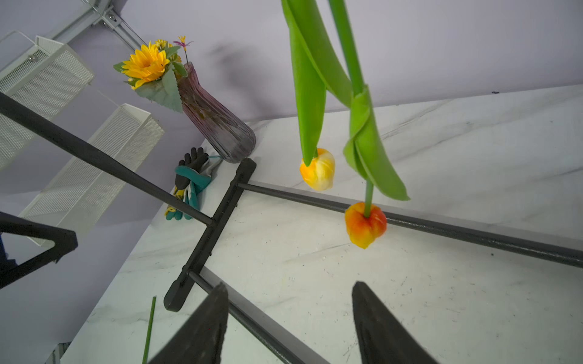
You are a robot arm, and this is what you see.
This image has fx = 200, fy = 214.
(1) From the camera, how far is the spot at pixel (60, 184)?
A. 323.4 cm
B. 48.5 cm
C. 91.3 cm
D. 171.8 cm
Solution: B.
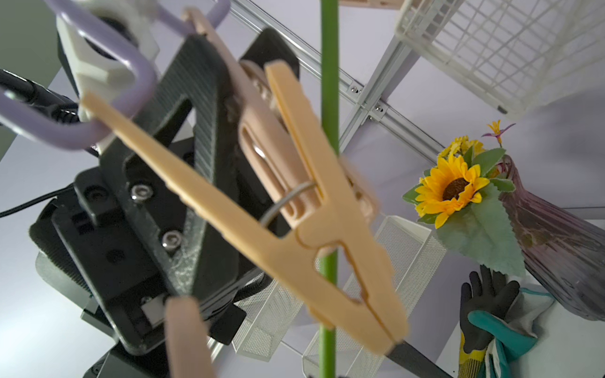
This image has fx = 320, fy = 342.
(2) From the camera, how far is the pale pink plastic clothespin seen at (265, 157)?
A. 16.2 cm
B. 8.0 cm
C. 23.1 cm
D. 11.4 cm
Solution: B.
